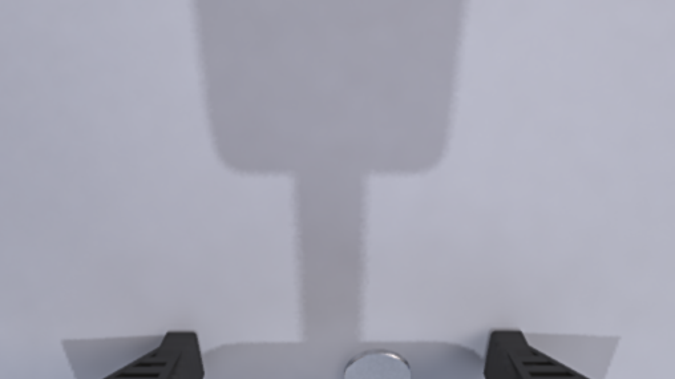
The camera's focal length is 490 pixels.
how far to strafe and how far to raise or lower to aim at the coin 0.9 cm to the right; 0.7 cm down
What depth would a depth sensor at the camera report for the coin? 13.0 cm
